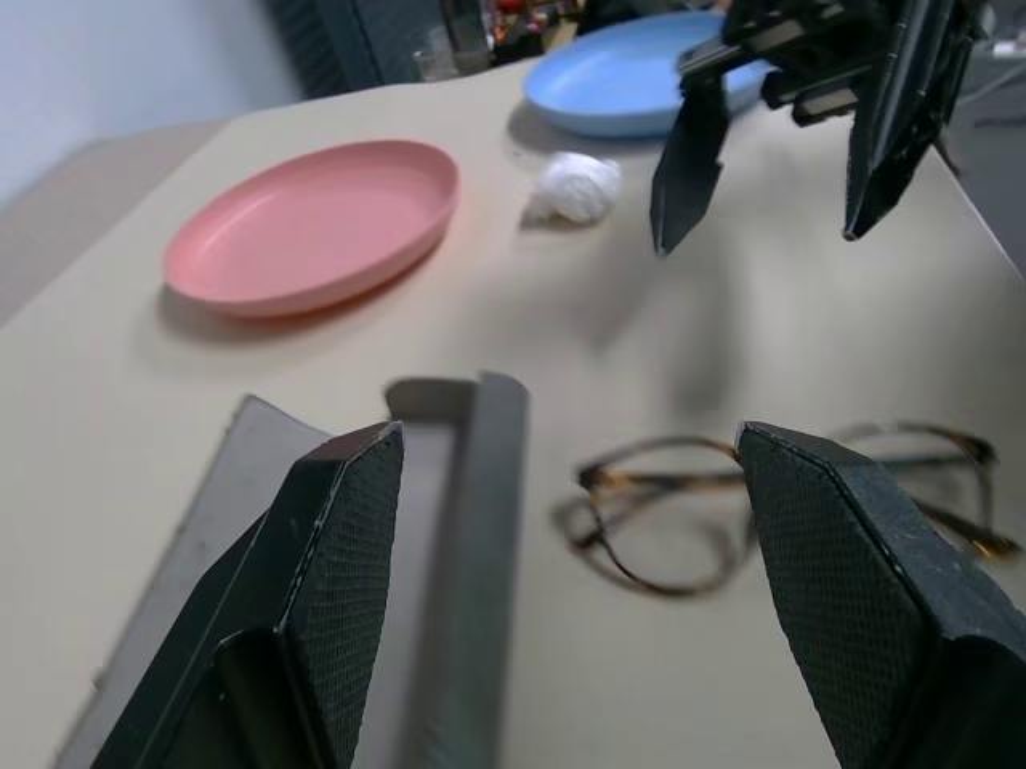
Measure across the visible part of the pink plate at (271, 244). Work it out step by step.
Real size ~ 19.2 cm
Edge pixels: (166, 280), (458, 183)
Size in the image = sqrt((458 - 166)**2 + (280 - 183)**2) = 308 px
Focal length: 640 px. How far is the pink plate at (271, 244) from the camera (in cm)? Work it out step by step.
Depth = focal length * real size / size in the image = 640 * 19.2 / 308 = 39.9 cm
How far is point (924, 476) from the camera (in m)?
0.212
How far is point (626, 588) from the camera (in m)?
0.206
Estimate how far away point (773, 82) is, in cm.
24.6
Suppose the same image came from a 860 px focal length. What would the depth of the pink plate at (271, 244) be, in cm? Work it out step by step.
Depth = focal length * real size / size in the image = 860 * 19.2 / 308 = 53.6 cm
